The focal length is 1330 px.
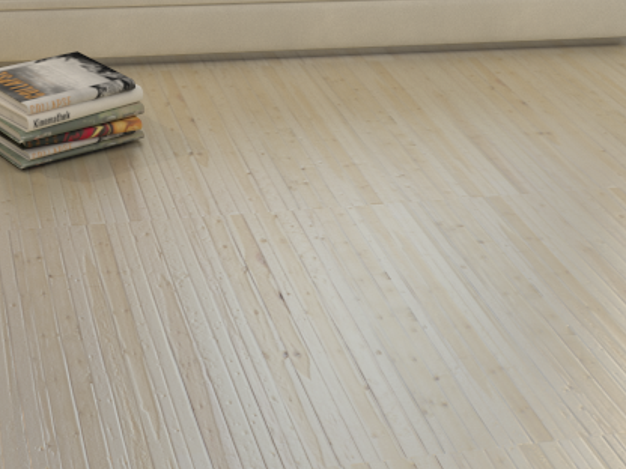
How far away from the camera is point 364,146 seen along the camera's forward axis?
324 cm

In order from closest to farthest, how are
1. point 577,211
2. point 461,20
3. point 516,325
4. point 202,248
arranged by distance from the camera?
1. point 516,325
2. point 202,248
3. point 577,211
4. point 461,20

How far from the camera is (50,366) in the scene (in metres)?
2.30

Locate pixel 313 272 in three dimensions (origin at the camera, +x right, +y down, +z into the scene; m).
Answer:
(0.00, 0.08, 2.65)

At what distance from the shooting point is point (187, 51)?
3660 millimetres

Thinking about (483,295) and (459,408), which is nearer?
(459,408)

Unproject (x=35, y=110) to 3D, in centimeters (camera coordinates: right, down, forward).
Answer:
(-62, -28, 295)

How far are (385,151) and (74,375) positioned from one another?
119cm

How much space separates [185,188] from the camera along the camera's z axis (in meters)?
2.97

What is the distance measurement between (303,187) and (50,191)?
56 cm

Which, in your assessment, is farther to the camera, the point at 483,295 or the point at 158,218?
the point at 158,218

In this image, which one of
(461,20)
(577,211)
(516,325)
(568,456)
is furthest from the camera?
(461,20)

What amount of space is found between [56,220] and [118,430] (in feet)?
2.53

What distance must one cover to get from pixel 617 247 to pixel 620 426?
0.67 m

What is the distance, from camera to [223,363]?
2.34 m

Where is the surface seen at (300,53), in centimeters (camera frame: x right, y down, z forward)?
(-4, -52, 378)

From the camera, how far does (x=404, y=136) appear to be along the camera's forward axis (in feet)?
10.9

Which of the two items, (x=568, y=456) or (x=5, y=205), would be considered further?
(x=5, y=205)

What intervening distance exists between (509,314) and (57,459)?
3.04ft

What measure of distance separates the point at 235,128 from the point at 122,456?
1.36 metres

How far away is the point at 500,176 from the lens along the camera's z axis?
3.12 metres

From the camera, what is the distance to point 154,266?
2.64 m

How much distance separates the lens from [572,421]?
2.24 m
